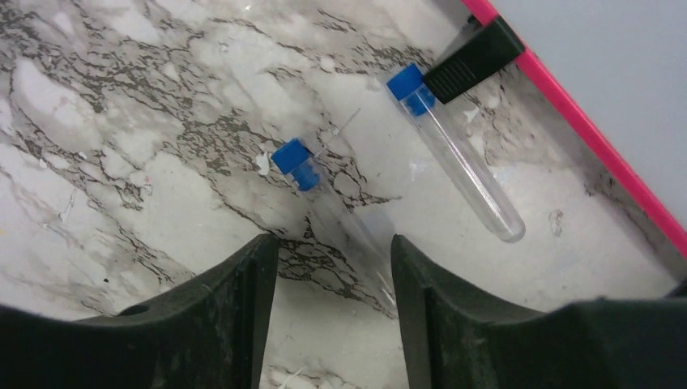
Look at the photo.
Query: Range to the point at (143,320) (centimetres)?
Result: Somewhere near 5.8cm.
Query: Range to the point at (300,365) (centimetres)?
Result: Somewhere near 17.0cm.
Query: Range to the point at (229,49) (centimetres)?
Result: Somewhere near 13.2cm.
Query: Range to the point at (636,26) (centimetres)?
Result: Somewhere near 13.2cm.
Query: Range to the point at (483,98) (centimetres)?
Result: Somewhere near 13.7cm.
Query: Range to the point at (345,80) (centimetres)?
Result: Somewhere near 13.6cm.
